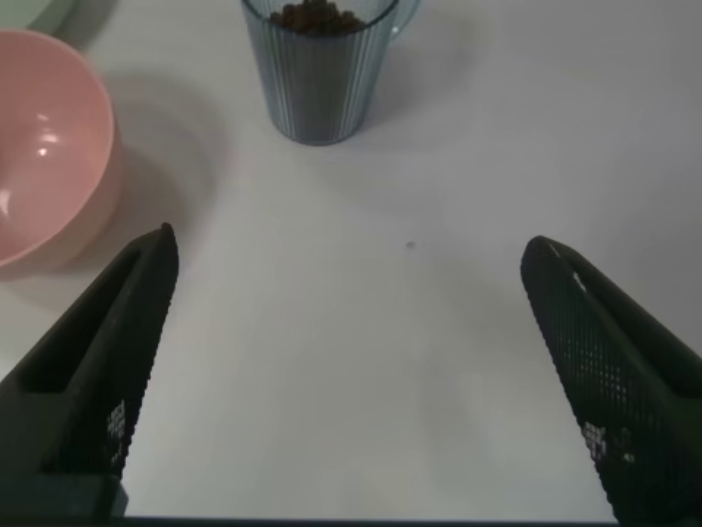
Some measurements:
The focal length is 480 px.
Can you tell me whether the cup at x=323, y=73 or the spot at pixel x=661, y=502 is closer to the camera? Format: JSON
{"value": "spot at pixel x=661, y=502"}

The spot at pixel x=2, y=110 and the spot at pixel x=658, y=460: which one is nearer to the camera? Format: JSON
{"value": "spot at pixel x=658, y=460"}

Please tell me the depth of the spot at pixel x=249, y=144 as seen from the camera. I need it in mm. Format: JSON
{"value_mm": 331}

